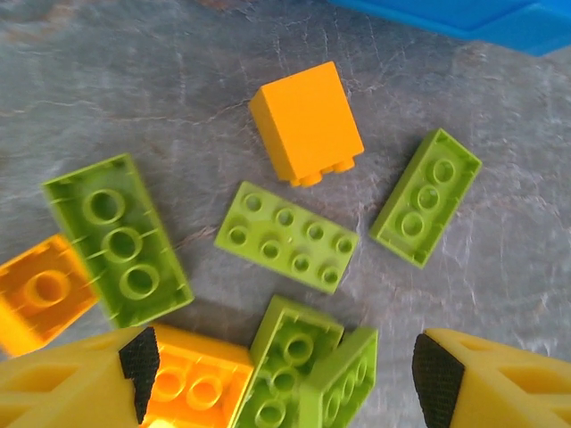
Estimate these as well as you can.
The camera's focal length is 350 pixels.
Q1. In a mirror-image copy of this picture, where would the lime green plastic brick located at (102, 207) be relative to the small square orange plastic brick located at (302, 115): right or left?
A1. right

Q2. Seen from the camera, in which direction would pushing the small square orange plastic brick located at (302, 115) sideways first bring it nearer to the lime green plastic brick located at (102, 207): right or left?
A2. left

